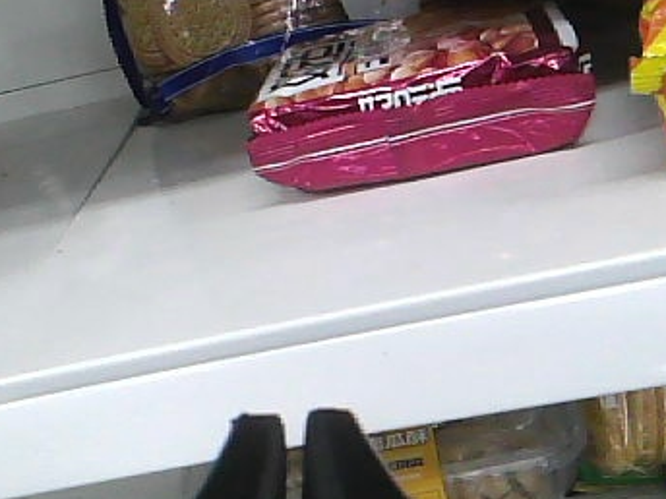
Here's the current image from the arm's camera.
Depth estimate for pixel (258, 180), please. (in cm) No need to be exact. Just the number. 40
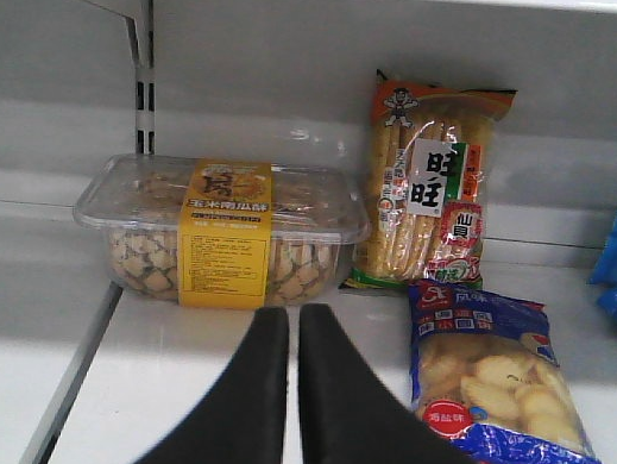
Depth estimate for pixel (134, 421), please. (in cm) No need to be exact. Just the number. 39
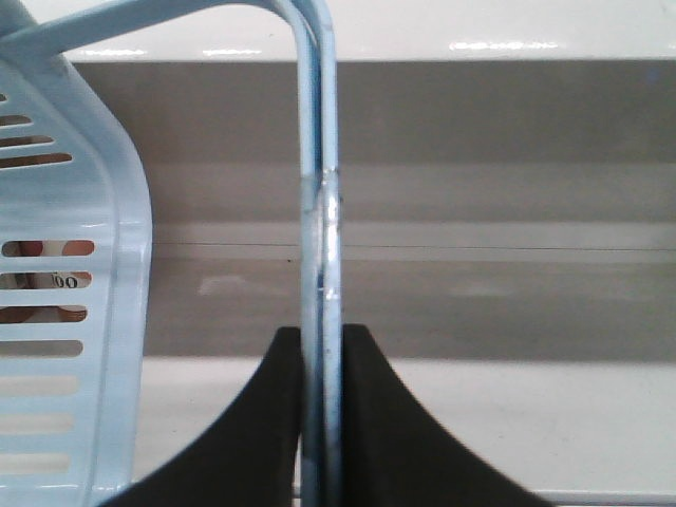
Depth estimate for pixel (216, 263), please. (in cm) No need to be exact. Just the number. 59
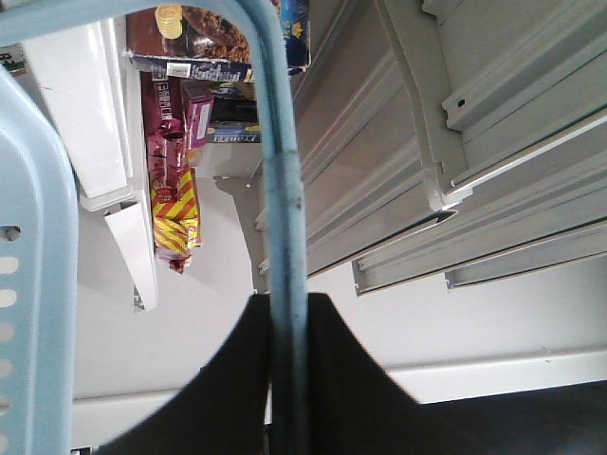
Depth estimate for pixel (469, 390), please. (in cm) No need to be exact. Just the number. 134
